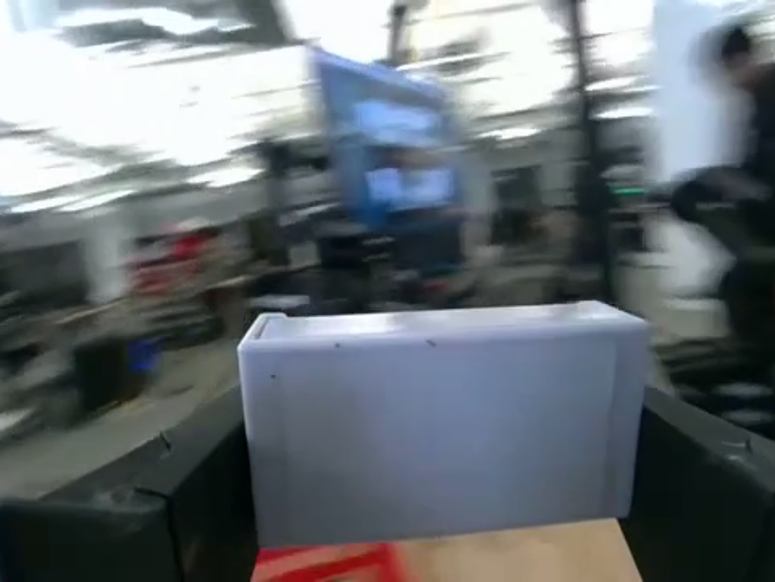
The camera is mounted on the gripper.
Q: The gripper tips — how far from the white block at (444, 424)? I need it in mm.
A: 32 mm.
